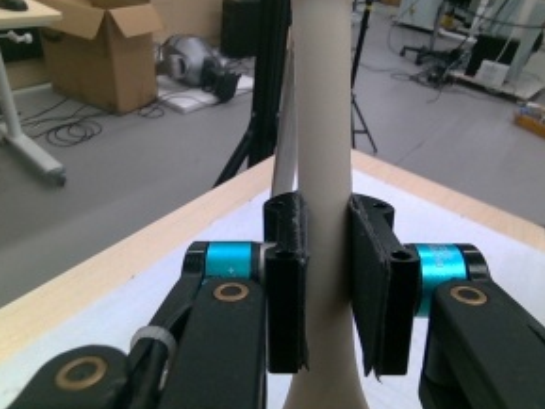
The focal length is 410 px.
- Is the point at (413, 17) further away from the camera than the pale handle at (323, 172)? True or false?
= True
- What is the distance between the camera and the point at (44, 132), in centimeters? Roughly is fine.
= 195
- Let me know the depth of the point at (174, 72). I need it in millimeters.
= 2441
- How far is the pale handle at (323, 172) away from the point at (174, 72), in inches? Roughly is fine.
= 100
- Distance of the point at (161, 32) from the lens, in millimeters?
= 2710
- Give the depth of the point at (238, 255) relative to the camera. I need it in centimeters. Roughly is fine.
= 8
